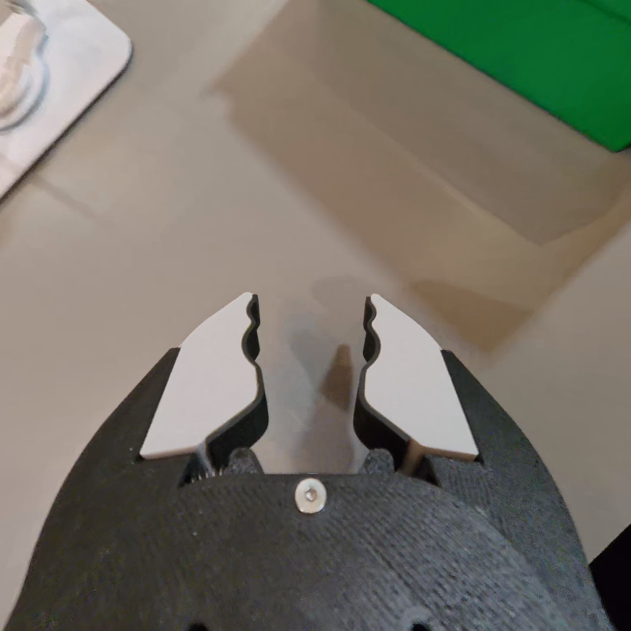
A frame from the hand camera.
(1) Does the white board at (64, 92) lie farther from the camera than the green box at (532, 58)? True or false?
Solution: True.
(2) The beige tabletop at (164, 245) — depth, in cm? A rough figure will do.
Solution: 20
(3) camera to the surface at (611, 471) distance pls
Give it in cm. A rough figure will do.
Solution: 13
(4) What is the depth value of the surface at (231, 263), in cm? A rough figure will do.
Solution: 19
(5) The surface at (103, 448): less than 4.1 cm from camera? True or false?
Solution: False.
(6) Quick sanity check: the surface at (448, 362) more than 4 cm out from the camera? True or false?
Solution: True.
